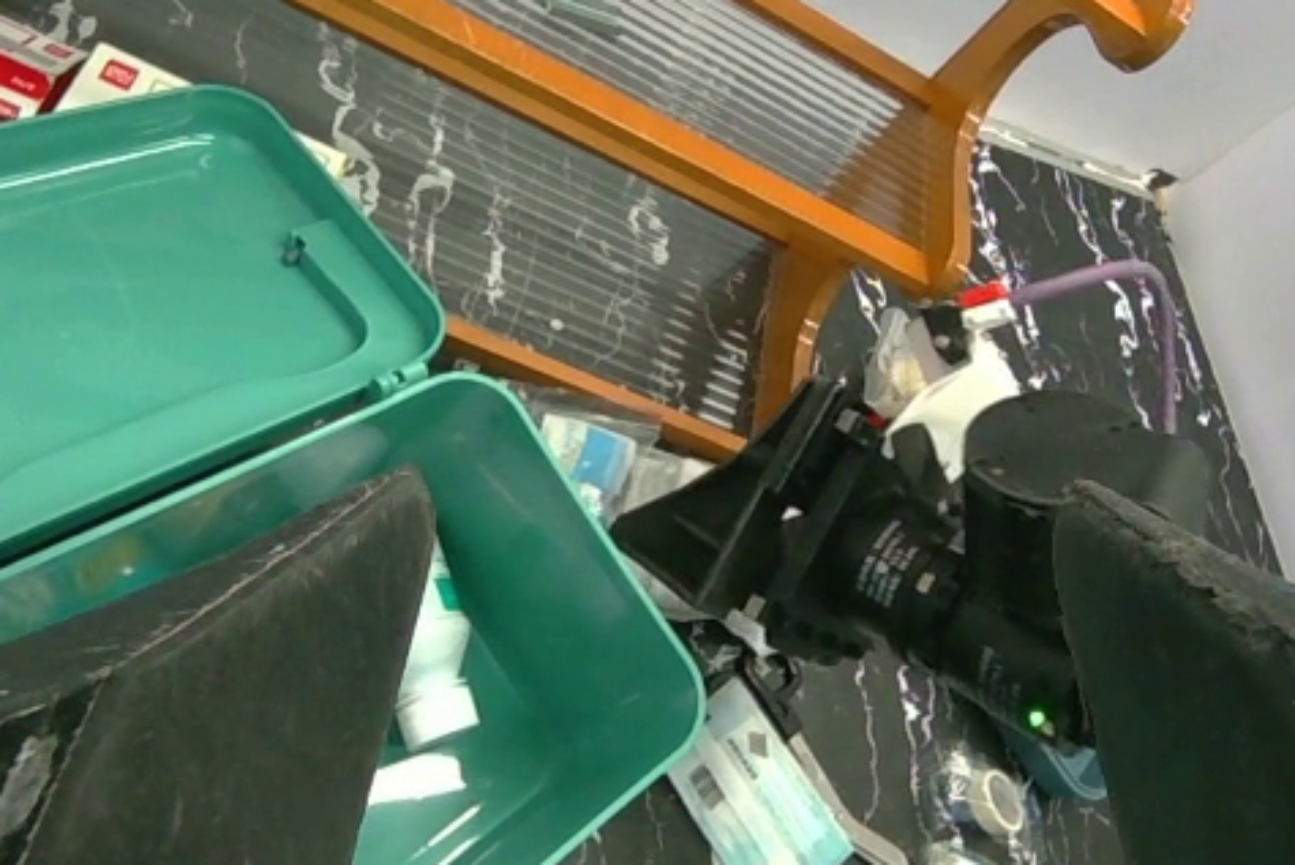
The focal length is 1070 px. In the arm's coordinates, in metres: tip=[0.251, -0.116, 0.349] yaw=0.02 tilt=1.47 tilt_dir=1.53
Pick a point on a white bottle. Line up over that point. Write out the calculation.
White bottle: pixel (437, 708)
Where the gripper would land: (256, 840)
Gap right in the image: about 0.048 m
Gap up in the image: about 0.048 m
Image right, in the arm's axes = (cos(yaw), sin(yaw)) = (cos(0.02), sin(0.02)) = (1.000, 0.020)
Image up, in the arm's axes = (-sin(yaw), cos(yaw)) = (-0.020, 1.000)
Move = gap right * image right + gap up * image up = 0.048 * (1.000, 0.020) + 0.048 * (-0.020, 1.000) = (0.047, 0.049) m
Goal = tip + move = (0.251, -0.116) + (0.047, 0.049) = (0.298, -0.067) m
Length of the move = sqrt(0.047^2 + 0.049^2) = 0.068 m
Already lined up (within 0.02 m)? 0.068 >= 0.02, so no
